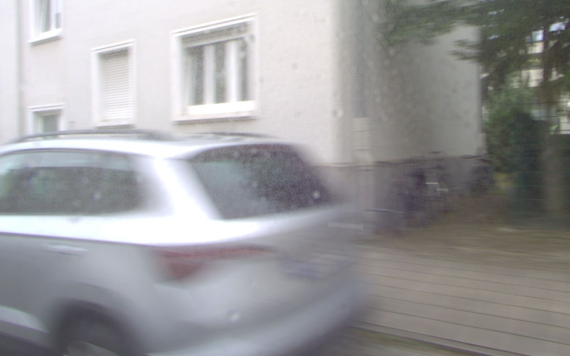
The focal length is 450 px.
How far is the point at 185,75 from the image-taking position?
26.7ft

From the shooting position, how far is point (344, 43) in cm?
641

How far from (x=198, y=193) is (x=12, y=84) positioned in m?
11.3

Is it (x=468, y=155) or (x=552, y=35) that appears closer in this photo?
(x=552, y=35)

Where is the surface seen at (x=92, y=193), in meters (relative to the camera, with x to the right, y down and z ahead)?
(-1.02, 0.08, 2.44)

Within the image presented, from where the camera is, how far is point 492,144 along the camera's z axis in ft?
63.0

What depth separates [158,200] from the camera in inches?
86.4

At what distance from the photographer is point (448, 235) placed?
22.8 ft

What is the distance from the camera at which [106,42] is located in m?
9.10

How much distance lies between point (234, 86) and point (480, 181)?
24.3 ft

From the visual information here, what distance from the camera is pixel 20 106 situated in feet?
36.6

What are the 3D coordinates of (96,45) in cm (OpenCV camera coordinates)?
(-384, -262, 923)

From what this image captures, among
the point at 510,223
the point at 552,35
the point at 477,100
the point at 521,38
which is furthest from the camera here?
the point at 477,100

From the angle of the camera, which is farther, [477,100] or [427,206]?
[477,100]

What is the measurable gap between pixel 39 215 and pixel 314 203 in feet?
5.09

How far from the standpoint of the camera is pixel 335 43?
6.22 meters

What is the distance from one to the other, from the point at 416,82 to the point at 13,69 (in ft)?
31.6

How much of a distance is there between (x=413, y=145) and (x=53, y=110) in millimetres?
8300

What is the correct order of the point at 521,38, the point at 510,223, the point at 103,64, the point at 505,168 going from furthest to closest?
the point at 505,168 → the point at 103,64 → the point at 521,38 → the point at 510,223

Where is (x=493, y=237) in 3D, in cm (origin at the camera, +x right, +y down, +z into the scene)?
(306, 84, 658)

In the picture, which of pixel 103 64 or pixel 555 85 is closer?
pixel 555 85

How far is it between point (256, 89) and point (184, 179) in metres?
5.08

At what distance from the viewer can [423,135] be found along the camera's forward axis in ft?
31.2
